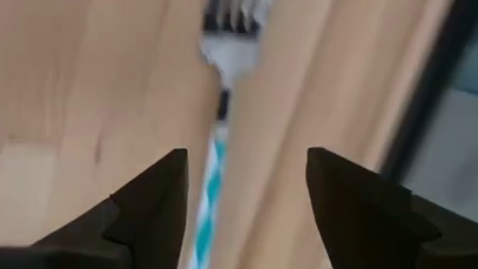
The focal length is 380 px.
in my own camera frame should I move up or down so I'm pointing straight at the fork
That's a move up.

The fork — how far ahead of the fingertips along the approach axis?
2.1 inches.

